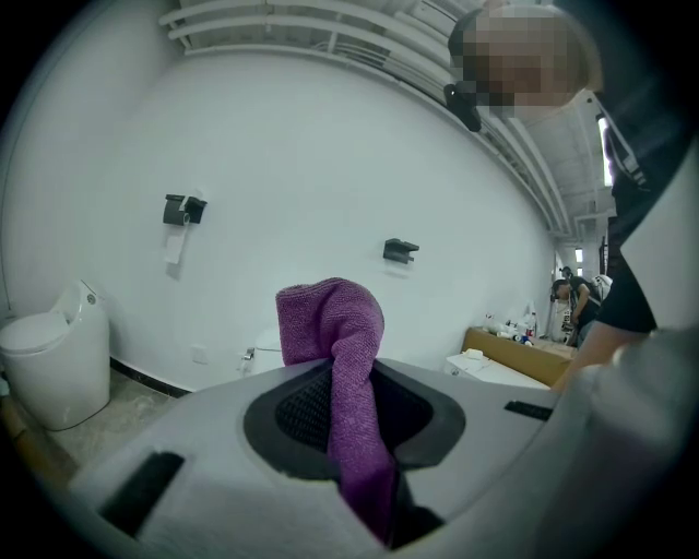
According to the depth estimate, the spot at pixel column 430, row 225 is 99 cm from the camera.
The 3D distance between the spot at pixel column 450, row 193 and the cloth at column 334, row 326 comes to 140 cm.
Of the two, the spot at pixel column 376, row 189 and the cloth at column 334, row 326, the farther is the spot at pixel column 376, row 189.
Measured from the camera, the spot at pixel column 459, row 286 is 110 cm away.
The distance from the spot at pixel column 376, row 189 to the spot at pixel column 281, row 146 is 57 cm.
